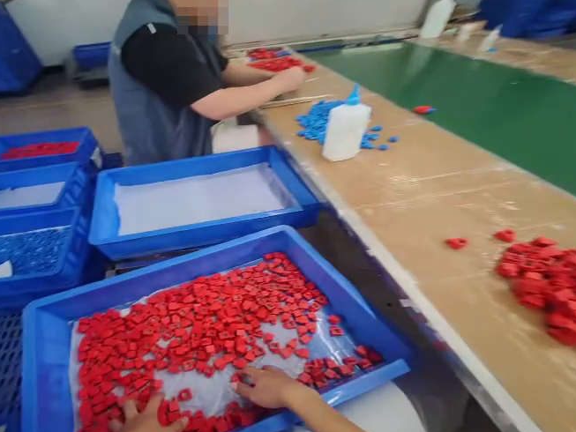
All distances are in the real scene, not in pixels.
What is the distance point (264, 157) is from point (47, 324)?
0.882m

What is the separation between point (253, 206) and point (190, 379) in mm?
666

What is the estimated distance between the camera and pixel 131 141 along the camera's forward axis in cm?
103.7

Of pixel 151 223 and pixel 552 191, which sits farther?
pixel 151 223

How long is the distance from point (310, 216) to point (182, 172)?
1.619ft

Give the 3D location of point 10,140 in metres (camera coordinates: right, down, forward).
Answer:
(-1.810, -0.674, 1.593)

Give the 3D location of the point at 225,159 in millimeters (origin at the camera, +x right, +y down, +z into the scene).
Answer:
(-217, -257, 976)

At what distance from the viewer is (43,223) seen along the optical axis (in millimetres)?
1130

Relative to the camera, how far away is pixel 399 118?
94.0 centimetres

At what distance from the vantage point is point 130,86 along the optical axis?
0.840 meters

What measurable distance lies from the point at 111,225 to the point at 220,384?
23.89 inches

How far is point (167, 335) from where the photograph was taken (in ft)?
1.781

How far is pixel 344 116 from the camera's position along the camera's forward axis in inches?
25.63

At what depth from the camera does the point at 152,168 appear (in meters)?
0.925

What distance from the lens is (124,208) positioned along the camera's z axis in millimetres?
929

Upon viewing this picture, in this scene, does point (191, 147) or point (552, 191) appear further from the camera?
point (191, 147)

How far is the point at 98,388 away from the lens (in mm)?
441

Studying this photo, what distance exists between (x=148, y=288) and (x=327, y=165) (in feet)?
1.943

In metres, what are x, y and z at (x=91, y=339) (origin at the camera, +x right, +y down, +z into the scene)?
(-0.421, 0.353, 0.511)

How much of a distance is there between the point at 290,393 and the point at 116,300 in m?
0.473
